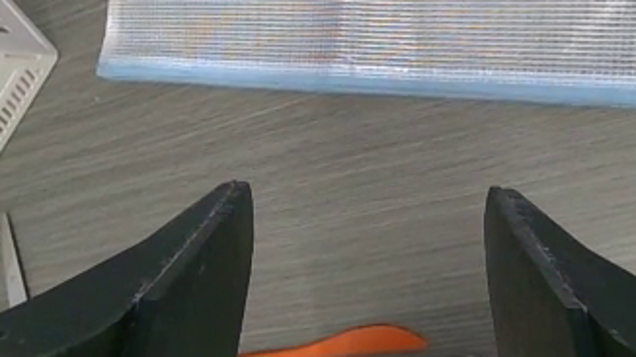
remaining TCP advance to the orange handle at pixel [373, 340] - 3.1 inches
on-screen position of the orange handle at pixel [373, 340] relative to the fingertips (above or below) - below
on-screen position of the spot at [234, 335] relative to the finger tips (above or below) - below
